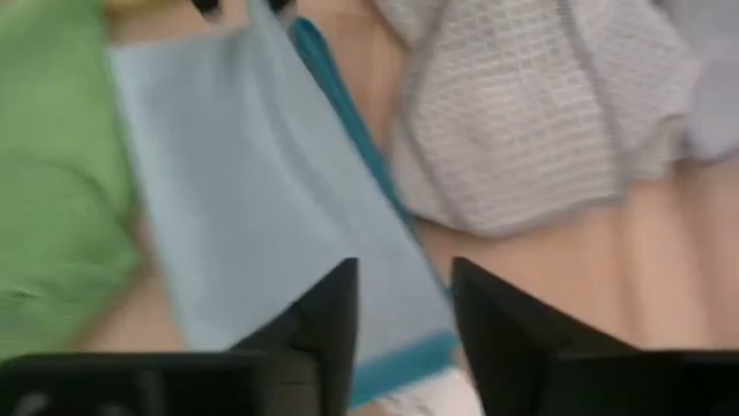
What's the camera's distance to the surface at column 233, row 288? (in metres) 0.16 m
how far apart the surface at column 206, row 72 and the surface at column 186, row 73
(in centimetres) 1 cm
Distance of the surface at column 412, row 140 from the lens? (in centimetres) 18 cm
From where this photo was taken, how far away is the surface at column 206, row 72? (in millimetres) 184 mm
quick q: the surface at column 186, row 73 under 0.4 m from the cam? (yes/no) Yes
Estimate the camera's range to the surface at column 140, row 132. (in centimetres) 17 cm
